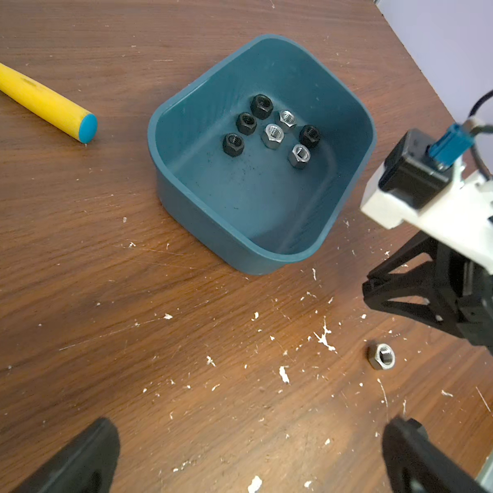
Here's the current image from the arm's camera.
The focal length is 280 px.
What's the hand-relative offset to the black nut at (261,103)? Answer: 1.8 cm right; 10.3 cm up; 33.5 cm forward.
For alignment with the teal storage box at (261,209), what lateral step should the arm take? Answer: 1.6 cm right.
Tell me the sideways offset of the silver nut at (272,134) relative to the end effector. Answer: 3.2 cm right.
